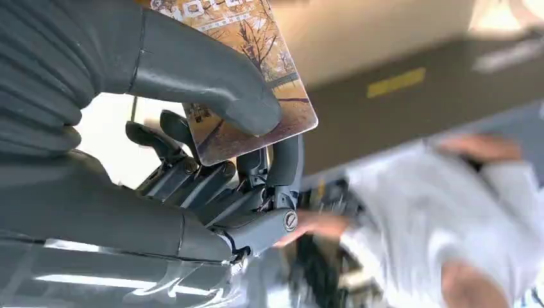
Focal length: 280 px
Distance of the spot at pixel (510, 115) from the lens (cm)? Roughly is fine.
24 cm

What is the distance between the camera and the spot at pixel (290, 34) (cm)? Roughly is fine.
39 cm

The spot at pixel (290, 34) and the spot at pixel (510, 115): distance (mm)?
271 mm

